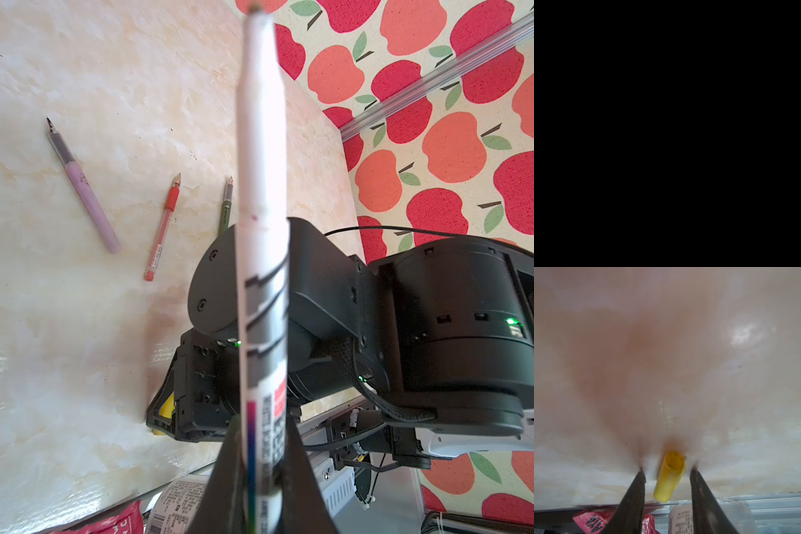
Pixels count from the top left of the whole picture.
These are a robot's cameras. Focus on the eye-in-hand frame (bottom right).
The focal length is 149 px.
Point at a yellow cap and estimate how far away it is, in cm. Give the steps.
Position in the image: (669, 479)
Endpoints: (658, 472), (681, 478)
Span in pixels = sqrt((681 - 658)^2 + (478 - 472)^2) = 24 px
Actual span: about 1.3 cm
Depth = focal length * actual span / span in pixels = 149 * 1.3 / 24 = 8.1 cm
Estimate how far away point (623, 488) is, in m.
0.12
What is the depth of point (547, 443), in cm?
7.9
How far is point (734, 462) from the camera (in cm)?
8.7
